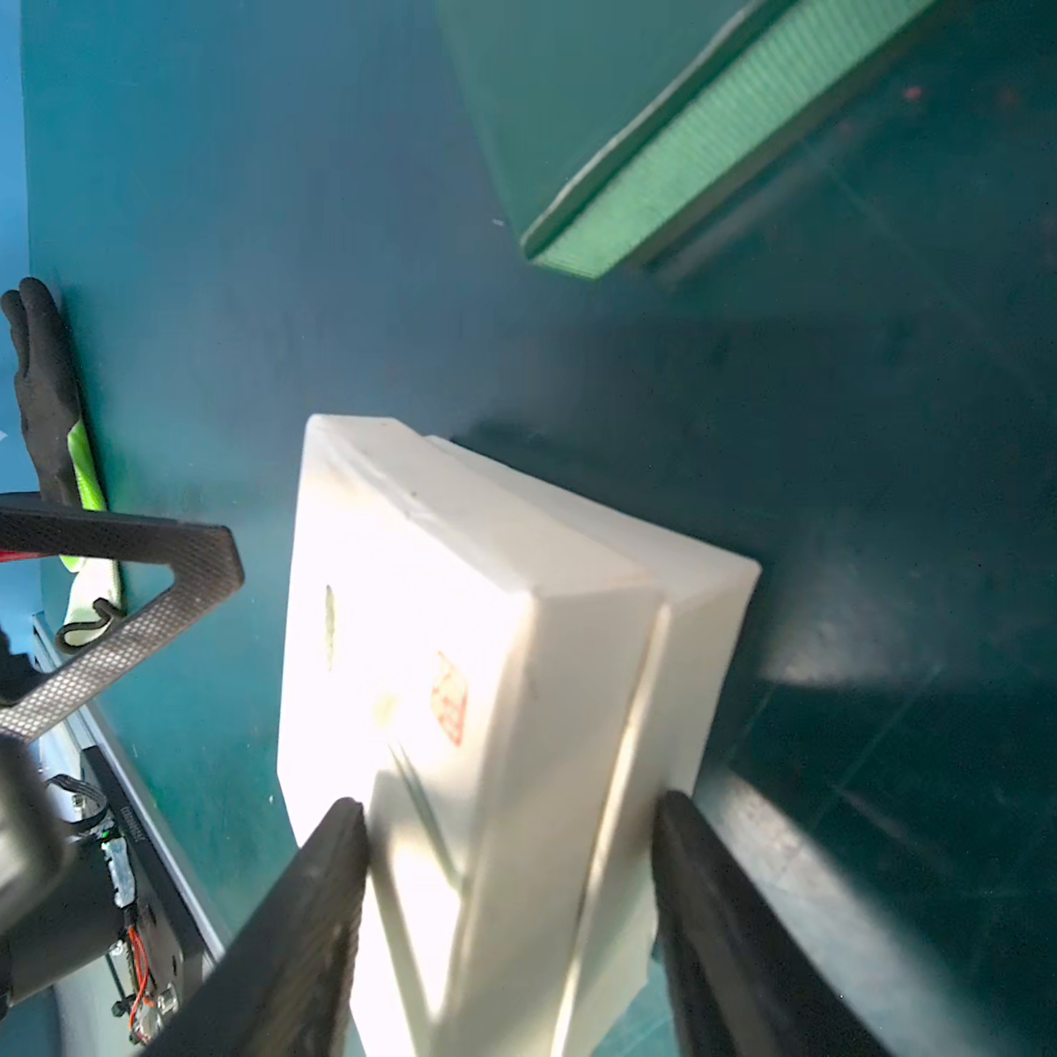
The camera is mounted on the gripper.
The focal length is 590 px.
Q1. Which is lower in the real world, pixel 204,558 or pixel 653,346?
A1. Pixel 653,346

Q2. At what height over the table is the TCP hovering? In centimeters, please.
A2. Roughly 3.5 centimetres

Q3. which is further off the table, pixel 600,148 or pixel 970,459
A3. Pixel 600,148

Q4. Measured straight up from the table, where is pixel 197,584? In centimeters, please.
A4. Roughly 4.7 centimetres

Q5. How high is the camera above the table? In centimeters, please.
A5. Roughly 10.1 centimetres

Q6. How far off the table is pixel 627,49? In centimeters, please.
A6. Roughly 3.4 centimetres

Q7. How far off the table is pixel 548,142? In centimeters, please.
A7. Roughly 3.5 centimetres

